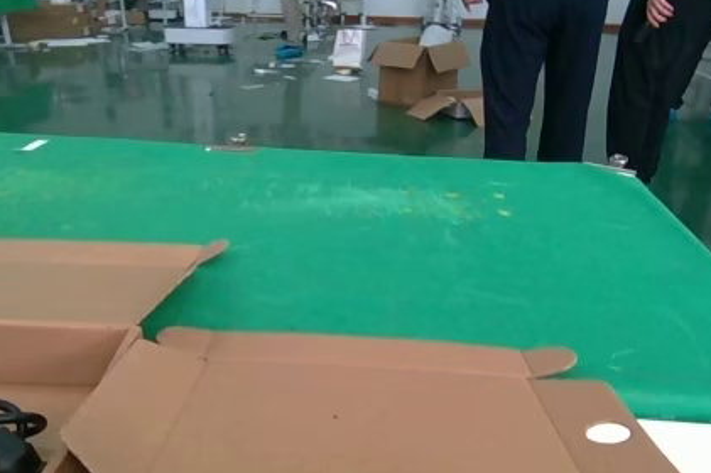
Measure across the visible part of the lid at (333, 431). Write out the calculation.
True span ≈ 31.6 cm
Endpoints: (74, 418), (655, 449)
Span in pixels = sqrt((655 - 74)^2 + (449 - 418)^2) = 582 px
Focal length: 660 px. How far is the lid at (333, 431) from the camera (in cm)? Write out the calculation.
Depth = focal length * true span / span in pixels = 660 * 31.6 / 582 = 35.8 cm
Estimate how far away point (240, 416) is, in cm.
39.3
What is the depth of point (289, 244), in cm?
67.5
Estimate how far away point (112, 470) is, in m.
0.32
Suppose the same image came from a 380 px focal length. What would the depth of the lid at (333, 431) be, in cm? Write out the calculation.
Depth = focal length * true span / span in pixels = 380 * 31.6 / 582 = 20.6 cm
